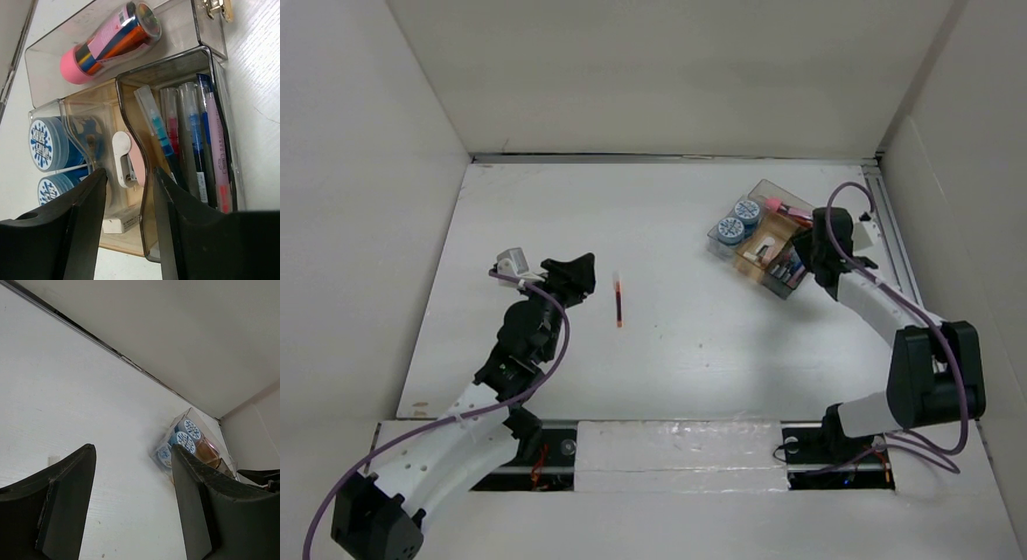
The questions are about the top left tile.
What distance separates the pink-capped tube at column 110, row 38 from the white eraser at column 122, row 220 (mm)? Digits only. 179
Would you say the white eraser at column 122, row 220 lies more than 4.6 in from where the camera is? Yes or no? yes
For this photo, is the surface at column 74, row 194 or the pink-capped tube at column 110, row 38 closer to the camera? surface at column 74, row 194
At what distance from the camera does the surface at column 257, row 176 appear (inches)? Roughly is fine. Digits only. 8
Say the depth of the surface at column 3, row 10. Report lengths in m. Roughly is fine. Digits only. 0.38
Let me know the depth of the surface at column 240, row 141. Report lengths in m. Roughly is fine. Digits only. 0.21
